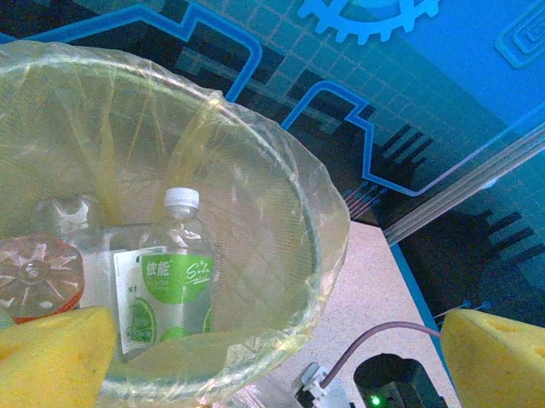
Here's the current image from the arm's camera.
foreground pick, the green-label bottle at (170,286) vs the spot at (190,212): the green-label bottle at (170,286)
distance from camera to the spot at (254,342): 19 centimetres
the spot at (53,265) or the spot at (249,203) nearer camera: the spot at (53,265)
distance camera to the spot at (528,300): 71 centimetres
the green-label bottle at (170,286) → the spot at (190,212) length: 7 centimetres
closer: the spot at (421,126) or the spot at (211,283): the spot at (211,283)
